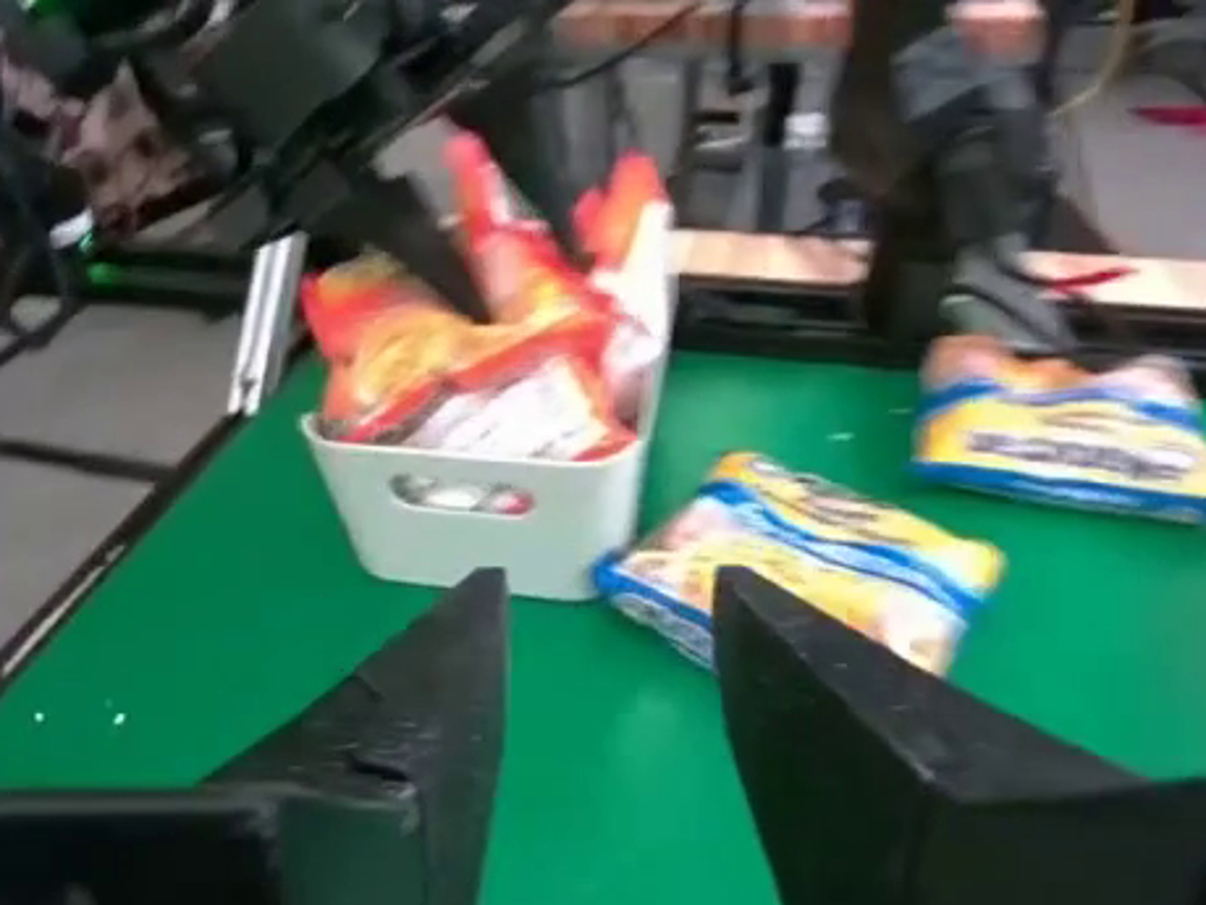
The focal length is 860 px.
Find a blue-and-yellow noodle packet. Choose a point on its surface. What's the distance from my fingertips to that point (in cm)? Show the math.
Where the fingertips would meet: at (632, 618), depth: about 10.9 cm
Blue-and-yellow noodle packet: at (900, 578), depth: about 31.7 cm
Ahead = object depth - fingertip depth = 31.7 - 10.9 = 20.8 cm
Right of the fingertips: about 12.0 cm
Down from the fingertips: about 2.1 cm
Total distance = sqrt(ahead^2 + right^2 + down^2) = sqrt(20.8^2 + 12.0^2 + 2.1^2) = 24.1 cm
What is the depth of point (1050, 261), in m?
0.587
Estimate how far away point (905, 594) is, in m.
0.312
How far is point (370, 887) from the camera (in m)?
0.050
